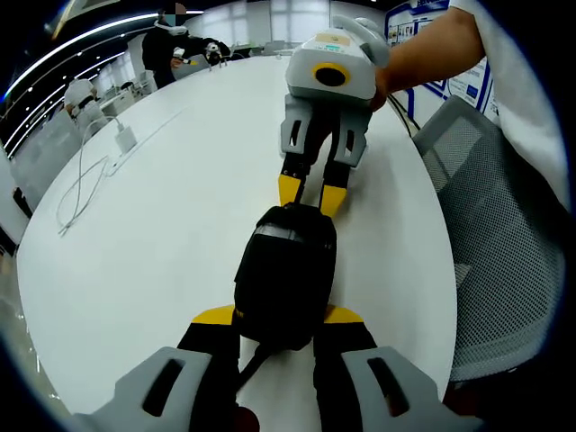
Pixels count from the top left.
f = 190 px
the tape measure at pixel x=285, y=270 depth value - 7.4 centimeters
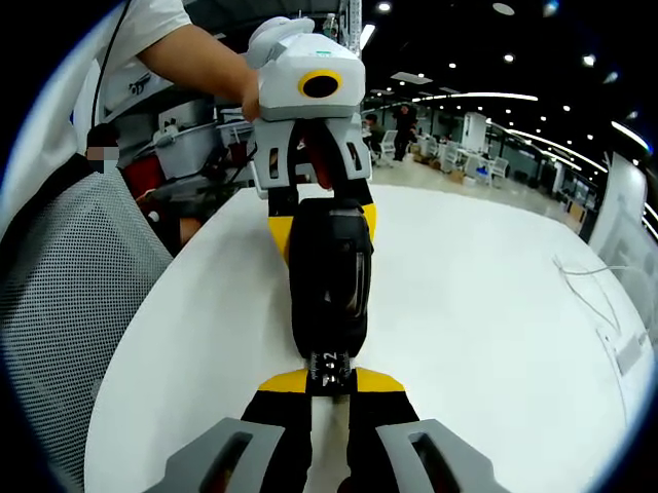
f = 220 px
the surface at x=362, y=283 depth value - 11.1 centimeters
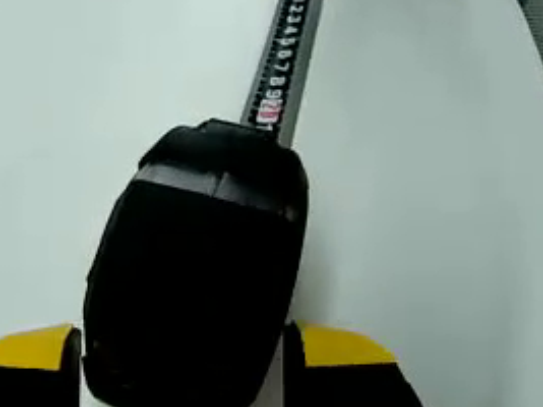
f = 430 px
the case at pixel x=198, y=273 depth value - 8.2 centimeters
